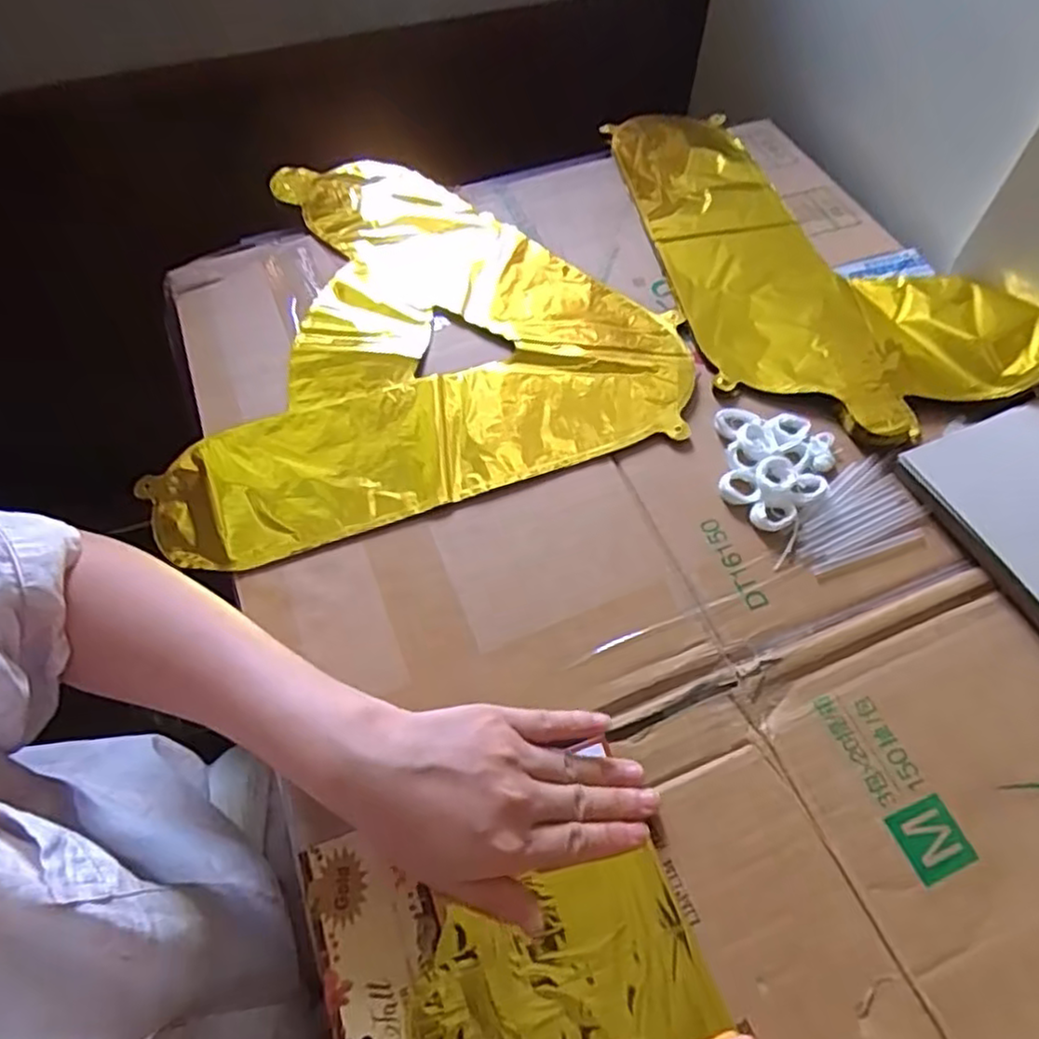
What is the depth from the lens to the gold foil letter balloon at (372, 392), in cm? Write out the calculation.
Opposite edges: (133, 488), (676, 326)
Physical size across the line of sight ≈ 42.5 cm
Apparent size = sqrt((676 - 133)^2 + (488 - 326)^2) = 567 px
Focal length ≈ 700 px
Distance = focal length * physical size / apparent size = 700 * 42.5 / 567 = 52.5 cm
